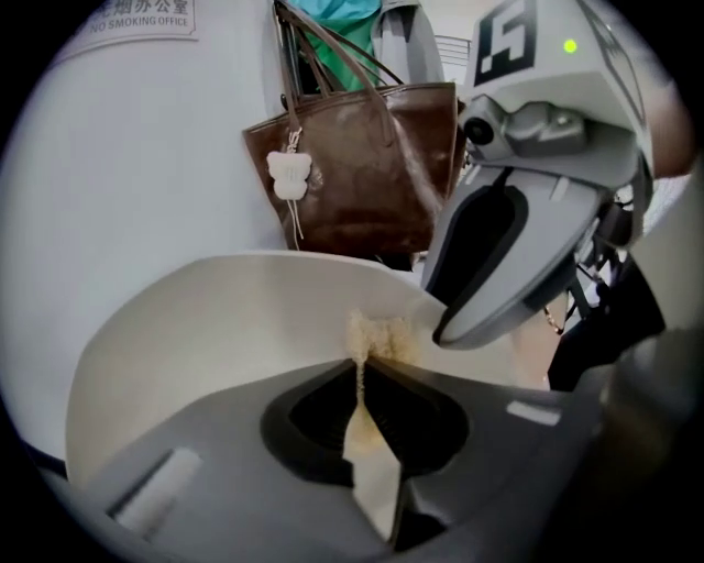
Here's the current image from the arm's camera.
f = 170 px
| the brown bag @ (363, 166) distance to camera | 223 mm |
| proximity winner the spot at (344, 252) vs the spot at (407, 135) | The spot at (407, 135) |
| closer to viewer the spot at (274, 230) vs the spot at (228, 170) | The spot at (228, 170) |
